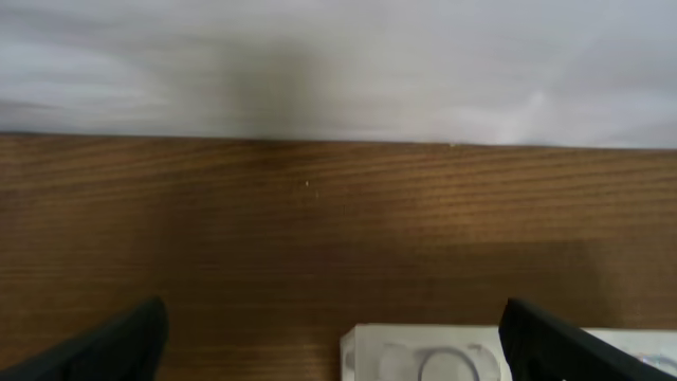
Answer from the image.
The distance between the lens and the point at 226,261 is nine inches.
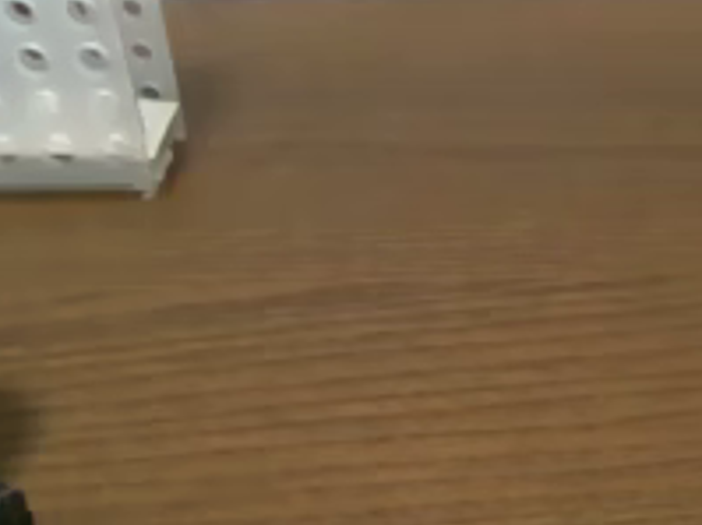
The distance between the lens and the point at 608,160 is eighteen inches.
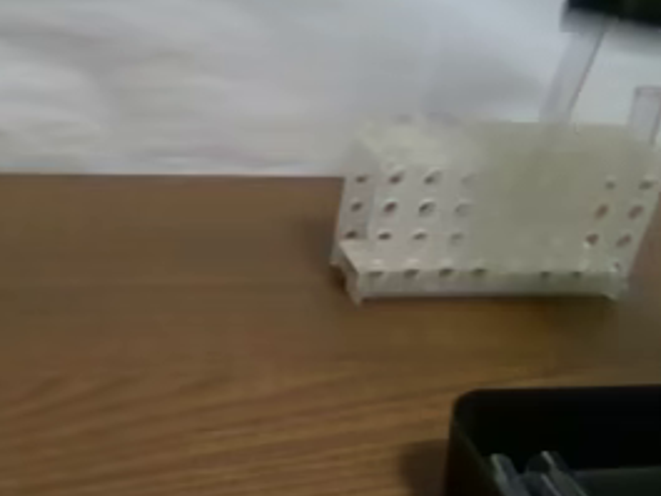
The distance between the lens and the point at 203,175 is twenty-five inches.
